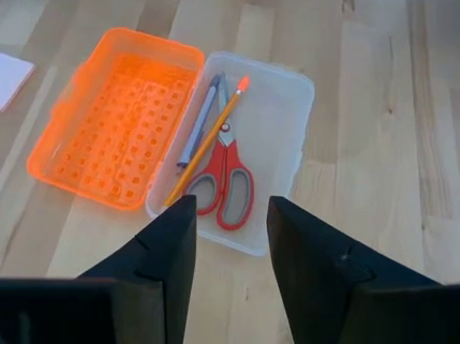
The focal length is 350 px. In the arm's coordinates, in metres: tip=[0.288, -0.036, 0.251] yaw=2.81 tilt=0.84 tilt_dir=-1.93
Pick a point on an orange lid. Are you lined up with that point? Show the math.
Orange lid: pixel (102, 146)
Spot straight below the gripper: (203, 298)
Error right in the image ≈ -0.119 m
Error up in the image ≈ 0.163 m
Image right, in the arm's axes = (cos(yaw), sin(yaw)) = (cos(2.81), sin(2.81)) = (-0.946, 0.326)
Image up, in the arm's axes = (-sin(yaw), cos(yaw)) = (-0.326, -0.946)
Move = error right × image right + error up × image up = -0.119 × (-0.946, 0.326) + 0.163 × (-0.326, -0.946) = (0.059, -0.193) m
New position = tip + move = (0.288, -0.036) + (0.059, -0.193) = (0.347, -0.229) m
Length of the move = √(0.059² + (-0.193)²) = 0.202 m
Lined up (within 0.02 m)? 0.202 ≥ 0.02, so no
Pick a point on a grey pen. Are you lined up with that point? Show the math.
Grey pen: pixel (194, 136)
Spot straight below the gripper: (203, 298)
Error right in the image ≈ -0.011 m
Error up in the image ≈ 0.171 m
Image right, in the arm's axes = (cos(yaw), sin(yaw)) = (cos(2.81), sin(2.81)) = (-0.946, 0.326)
Image up, in the arm's axes = (-sin(yaw), cos(yaw)) = (-0.326, -0.946)
Move = error right × image right + error up × image up = -0.011 × (-0.946, 0.326) + 0.171 × (-0.326, -0.946) = (-0.045, -0.165) m
New position = tip + move = (0.288, -0.036) + (-0.045, -0.165) = (0.243, -0.201) m
Length of the move = √((-0.045)² + (-0.165)²) = 0.171 m
Lined up (within 0.02 m)? 0.171 ≥ 0.02, so no
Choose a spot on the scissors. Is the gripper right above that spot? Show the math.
Scissors: pixel (225, 168)
Spot straight below the gripper: (203, 298)
Error right in the image ≈ 0.025 m
Error up in the image ≈ 0.134 m
Image right, in the arm's axes = (cos(yaw), sin(yaw)) = (cos(2.81), sin(2.81)) = (-0.946, 0.326)
Image up, in the arm's axes = (-sin(yaw), cos(yaw)) = (-0.326, -0.946)
Move = error right × image right + error up × image up = 0.025 × (-0.946, 0.326) + 0.134 × (-0.326, -0.946) = (-0.067, -0.119) m
New position = tip + move = (0.288, -0.036) + (-0.067, -0.119) = (0.221, -0.155) m
Length of the move = √((-0.067)² + (-0.119)²) = 0.137 m
Lined up (within 0.02 m)? 0.137 ≥ 0.02, so no
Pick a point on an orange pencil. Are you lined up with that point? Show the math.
Orange pencil: pixel (245, 81)
Spot straight below the gripper: (203, 298)
Error right in the image ≈ 0.051 m
Error up in the image ≈ 0.248 m
Image right, in the arm's axes = (cos(yaw), sin(yaw)) = (cos(2.81), sin(2.81)) = (-0.946, 0.326)
Image up, in the arm's axes = (-sin(yaw), cos(yaw)) = (-0.326, -0.946)
Move = error right × image right + error up × image up = 0.051 × (-0.946, 0.326) + 0.248 × (-0.326, -0.946) = (-0.129, -0.218) m
New position = tip + move = (0.288, -0.036) + (-0.129, -0.218) = (0.159, -0.254) m
Length of the move = √((-0.129)² + (-0.218)²) = 0.253 m
Lined up (within 0.02 m)? 0.253 ≥ 0.02, so no
